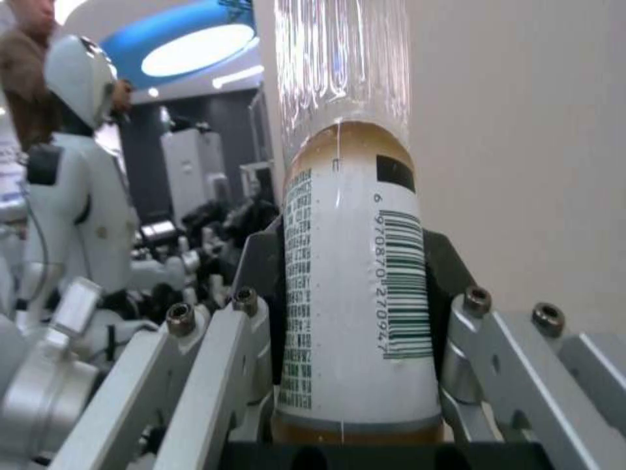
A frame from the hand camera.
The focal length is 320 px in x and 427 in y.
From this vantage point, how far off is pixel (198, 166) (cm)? It's roughly 252.0 centimeters from the lens.
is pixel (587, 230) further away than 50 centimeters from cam No
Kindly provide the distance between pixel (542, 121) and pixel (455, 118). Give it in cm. About 12.8 centimeters apart.
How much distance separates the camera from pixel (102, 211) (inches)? That's 35.7 inches.
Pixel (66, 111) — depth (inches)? Somewhere near 36.2 inches.
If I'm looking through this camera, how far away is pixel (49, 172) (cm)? Roughly 78.5 centimeters.
